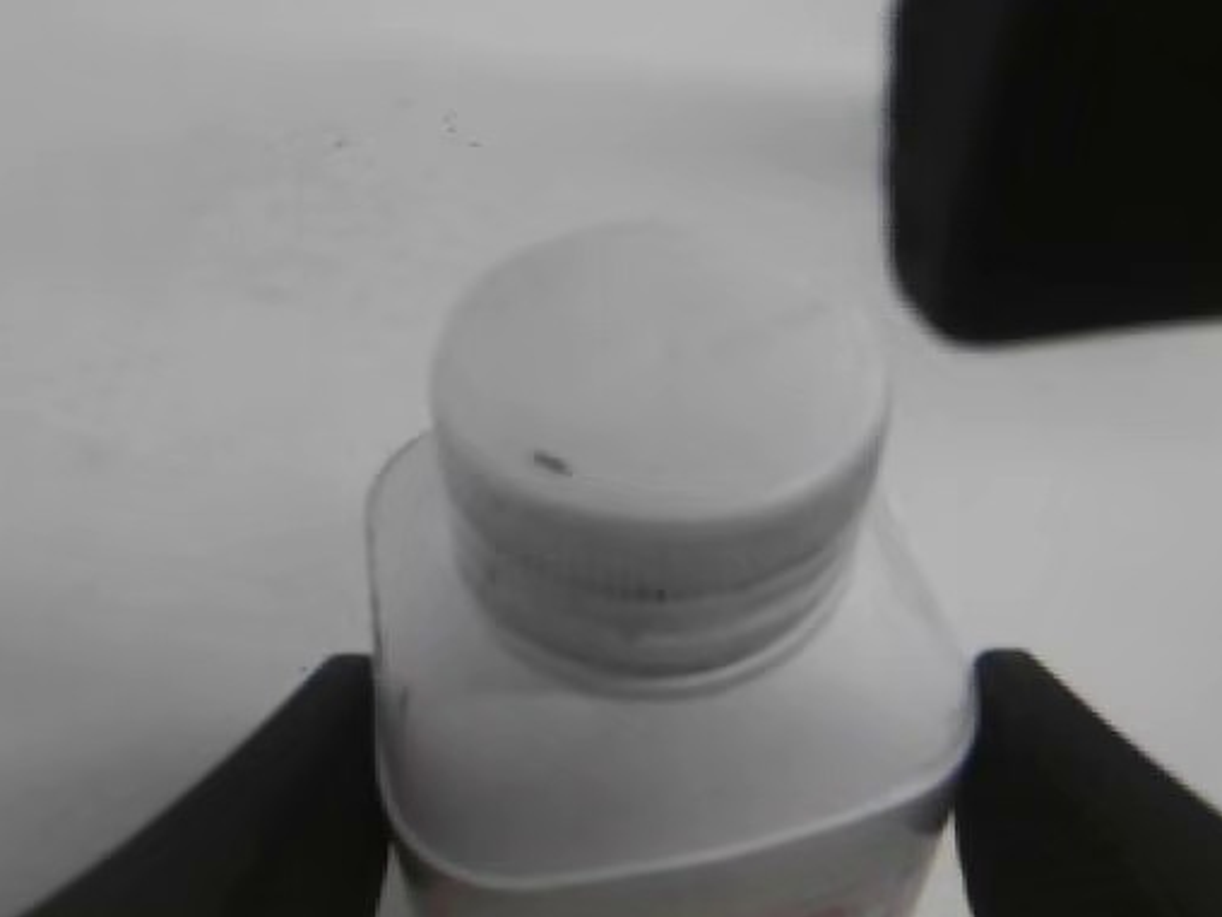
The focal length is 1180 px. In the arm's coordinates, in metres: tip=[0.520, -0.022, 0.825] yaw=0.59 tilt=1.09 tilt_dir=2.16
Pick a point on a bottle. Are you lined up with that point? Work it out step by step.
Bottle: at (679, 706)
Going straight down, the gripper lands at: (676, 745)
Offset right in the picture ≈ -0.001 m
Offset up in the picture ≈ -0.007 m, ignoring height (the point only appears above the landing spot because of the viewpoint)
Picture right, in the arm's axes = (cos(yaw), sin(yaw)) = (cos(0.59), sin(0.59)) = (0.831, 0.556)
Picture up, in the arm's axes = (-sin(yaw), cos(yaw)) = (-0.556, 0.831)
Move = offset right * picture right + offset up * picture up = -0.001 * (0.831, 0.556) + (-0.007) * (-0.556, 0.831) = (0.003, -0.006) m
Goal = tip + move = (0.520, -0.022) + (0.003, -0.006) = (0.523, -0.028) m
Distance to move = sqrt(0.003^2 + (-0.006)^2) = 0.007 m
Lined up (within 0.02 m)? 0.007 < 0.02, so yes
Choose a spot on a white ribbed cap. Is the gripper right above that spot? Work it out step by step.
White ribbed cap: at (662, 412)
Going straight down, the gripper lands at: (676, 745)
Offset right in the picture ≈ -0.003 m
Offset up in the picture ≈ 0.010 m
Picture right, in the arm's axes = (cos(yaw), sin(yaw)) = (cos(0.59), sin(0.59)) = (0.831, 0.556)
Picture up, in the arm's axes = (-sin(yaw), cos(yaw)) = (-0.556, 0.831)
Move = offset right * picture right + offset up * picture up = -0.003 * (0.831, 0.556) + 0.010 * (-0.556, 0.831) = (-0.008, 0.007) m
Goal = tip + move = (0.520, -0.022) + (-0.008, 0.007) = (0.512, -0.015) m
Distance to move = sqrt((-0.008)^2 + 0.007^2) = 0.011 m
Lined up (within 0.02 m)? 0.011 < 0.02, so yes
